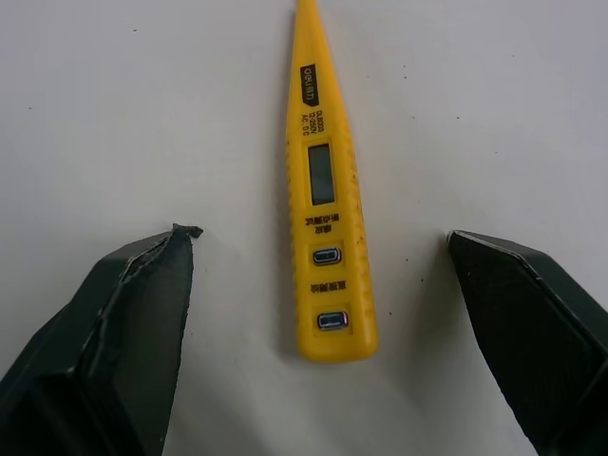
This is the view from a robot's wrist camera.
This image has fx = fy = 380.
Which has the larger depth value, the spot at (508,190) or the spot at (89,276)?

the spot at (508,190)

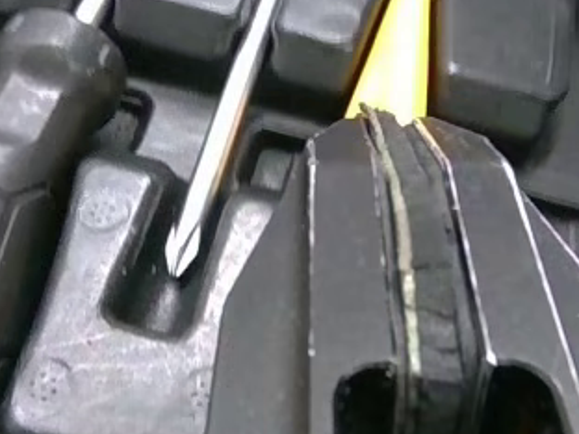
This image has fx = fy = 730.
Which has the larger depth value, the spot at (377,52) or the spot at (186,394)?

the spot at (377,52)

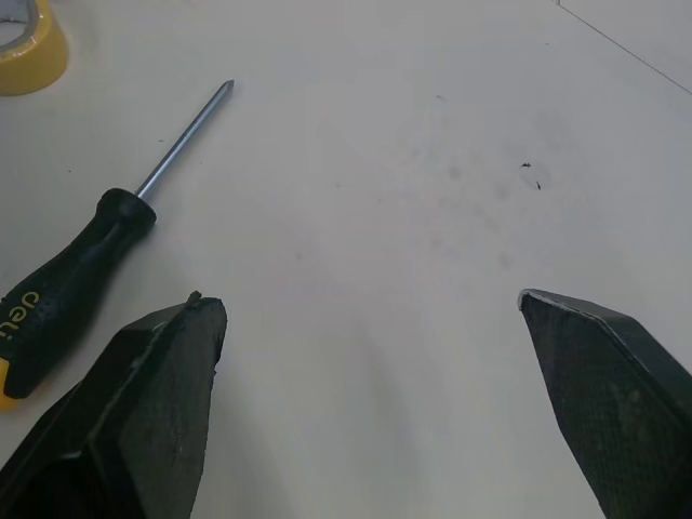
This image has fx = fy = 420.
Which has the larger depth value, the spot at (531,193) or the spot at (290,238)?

the spot at (531,193)

